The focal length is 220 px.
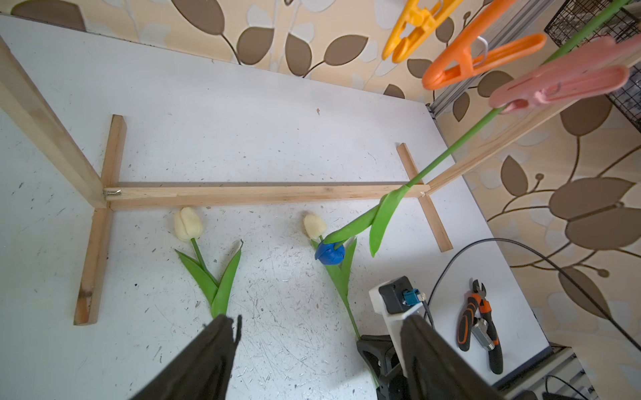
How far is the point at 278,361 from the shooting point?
301 mm

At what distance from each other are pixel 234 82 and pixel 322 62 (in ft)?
0.771

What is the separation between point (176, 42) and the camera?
18.56 inches

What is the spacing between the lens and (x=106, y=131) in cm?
34.6

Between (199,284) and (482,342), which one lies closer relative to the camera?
(199,284)

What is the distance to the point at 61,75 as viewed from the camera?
35.7 centimetres

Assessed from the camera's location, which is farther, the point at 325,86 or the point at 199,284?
the point at 325,86

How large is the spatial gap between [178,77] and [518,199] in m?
0.884

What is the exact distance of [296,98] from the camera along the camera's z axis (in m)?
0.541

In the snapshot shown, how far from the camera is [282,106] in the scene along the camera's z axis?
0.511 meters

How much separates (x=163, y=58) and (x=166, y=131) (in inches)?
6.80

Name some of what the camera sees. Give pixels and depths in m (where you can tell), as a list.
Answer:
- pink plastic clothespin [562, 86]
- scuffed white table [242, 104]: 0.471 m
- blue-headed tulip [329, 253]: 0.295 m

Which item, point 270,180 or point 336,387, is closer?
point 336,387

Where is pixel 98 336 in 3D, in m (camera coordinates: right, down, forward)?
(-0.247, 0.143, 0.249)

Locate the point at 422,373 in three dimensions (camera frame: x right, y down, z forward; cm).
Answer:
(3.6, 5.8, 7.9)

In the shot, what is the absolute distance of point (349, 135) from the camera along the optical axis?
556 millimetres

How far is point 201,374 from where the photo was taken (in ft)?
0.226

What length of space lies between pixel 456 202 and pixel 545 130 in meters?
0.273
